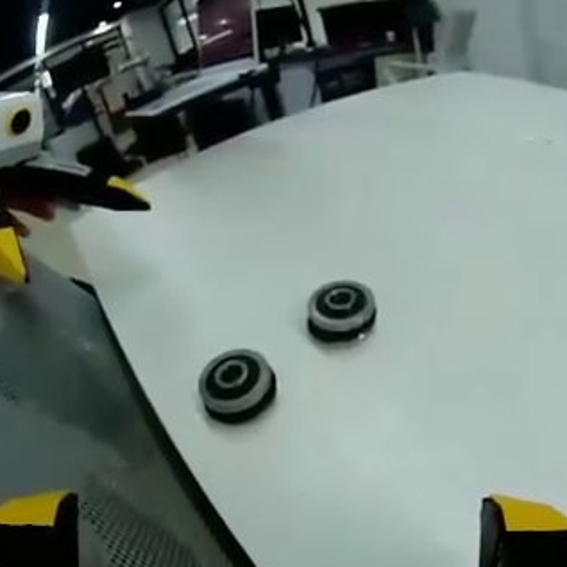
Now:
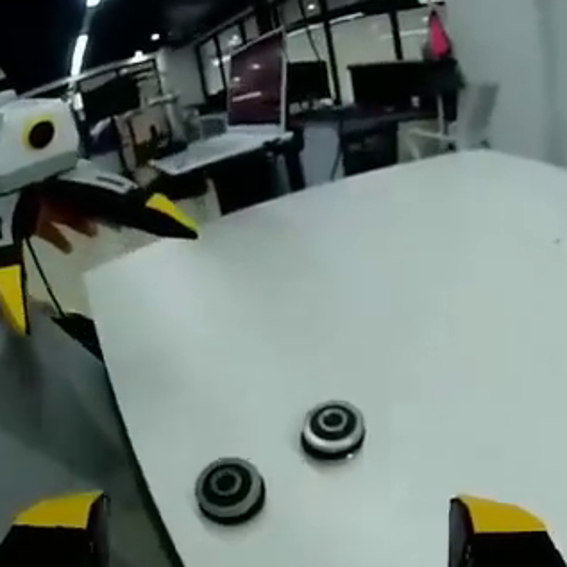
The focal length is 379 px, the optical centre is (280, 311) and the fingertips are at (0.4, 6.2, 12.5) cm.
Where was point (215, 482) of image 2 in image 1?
[220, 375]
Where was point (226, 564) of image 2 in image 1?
[237, 468]
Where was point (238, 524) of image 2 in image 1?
[247, 421]
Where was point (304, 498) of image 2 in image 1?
[316, 384]
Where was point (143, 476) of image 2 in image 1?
[144, 393]
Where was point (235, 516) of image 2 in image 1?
[243, 410]
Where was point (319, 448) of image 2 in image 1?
[327, 328]
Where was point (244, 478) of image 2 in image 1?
[250, 368]
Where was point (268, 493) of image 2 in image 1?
[278, 381]
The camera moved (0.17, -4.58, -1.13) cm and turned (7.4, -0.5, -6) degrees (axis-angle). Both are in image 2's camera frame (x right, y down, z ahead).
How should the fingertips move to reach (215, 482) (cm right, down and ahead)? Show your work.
Same point in image 1: (220, 375)
Lens distortion: too large to triangulate
Estimated depth ≈ 21.3 cm
Right of the camera ≈ -4.0 cm
Down from the camera ≈ 10.4 cm
From the fingertips = (right, down, depth) - fingertips = (-4.0, 10.4, 21.3) - (0.4, 6.2, 12.5) = (-4.4, 4.2, 8.8) cm
Between the fingers? no
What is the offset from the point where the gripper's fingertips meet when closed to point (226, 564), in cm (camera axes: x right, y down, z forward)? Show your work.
Same point in image 1: (237, 468)
Lens distortion: too large to triangulate
Estimated depth ≈ 18.3 cm
Right of the camera ≈ -3.1 cm
Down from the camera ≈ 14.7 cm
From the fingertips = (right, down, depth) - fingertips = (-3.1, 14.7, 18.3) - (0.4, 6.2, 12.5) = (-3.5, 8.5, 5.8) cm
Between the fingers? no
